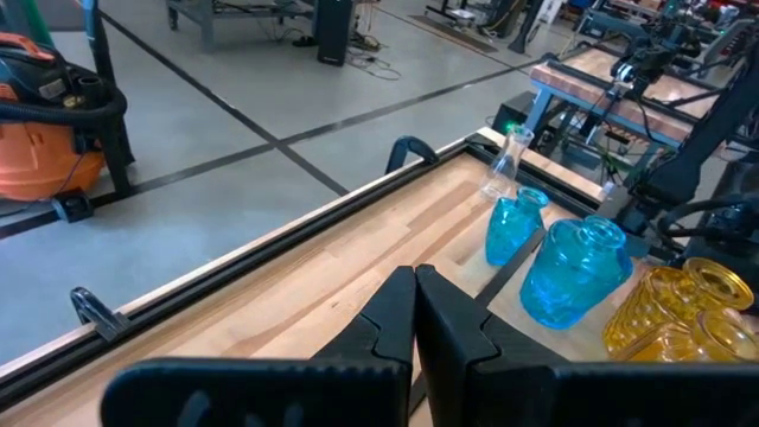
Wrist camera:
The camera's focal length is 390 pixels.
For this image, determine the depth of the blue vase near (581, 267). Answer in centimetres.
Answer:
About 29.6 cm
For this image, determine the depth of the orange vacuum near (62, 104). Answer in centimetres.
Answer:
About 138.6 cm
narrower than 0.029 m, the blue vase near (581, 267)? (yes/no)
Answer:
No
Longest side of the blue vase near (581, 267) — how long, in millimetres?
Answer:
About 101 mm
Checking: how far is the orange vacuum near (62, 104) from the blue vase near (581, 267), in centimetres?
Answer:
About 177.1 cm
